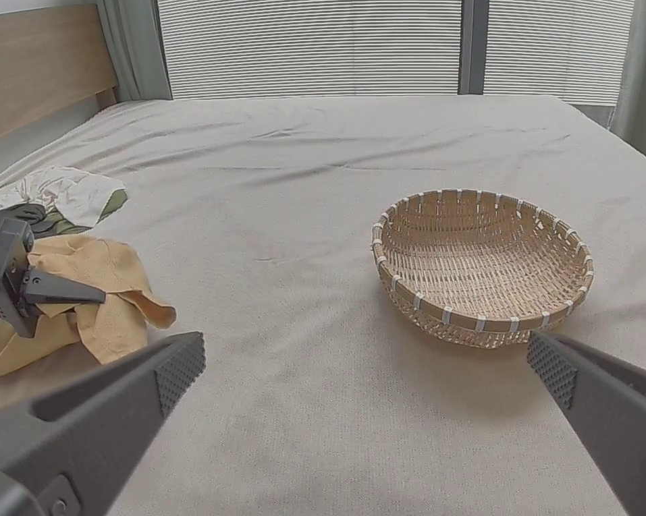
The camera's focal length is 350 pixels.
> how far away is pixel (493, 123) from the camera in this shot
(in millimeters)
Depth: 936 mm.
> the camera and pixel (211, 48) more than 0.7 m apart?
Yes.
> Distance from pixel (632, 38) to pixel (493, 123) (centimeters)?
My estimate is 84.9 cm.
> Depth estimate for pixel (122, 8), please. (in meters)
About 1.125 m from the camera.
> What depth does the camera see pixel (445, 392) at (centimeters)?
34.7 cm or so.
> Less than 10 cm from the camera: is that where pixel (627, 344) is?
No.
